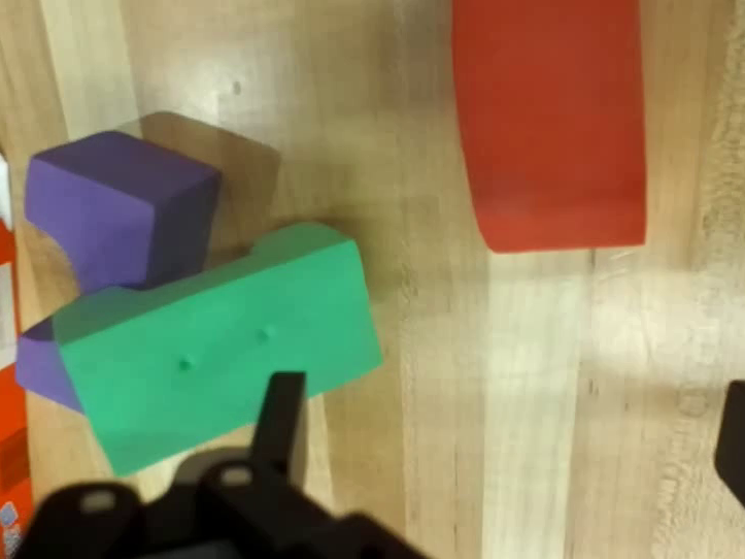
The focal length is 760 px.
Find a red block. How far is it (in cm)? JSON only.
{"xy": [551, 104], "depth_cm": 15.2}
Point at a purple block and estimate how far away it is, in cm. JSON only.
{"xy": [120, 202], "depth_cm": 19.4}
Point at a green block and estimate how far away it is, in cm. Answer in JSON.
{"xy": [222, 341], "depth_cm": 17.9}
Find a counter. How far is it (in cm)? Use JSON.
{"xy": [532, 413], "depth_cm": 22.7}
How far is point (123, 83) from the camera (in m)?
0.225
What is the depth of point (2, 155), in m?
0.248
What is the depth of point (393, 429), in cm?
24.4
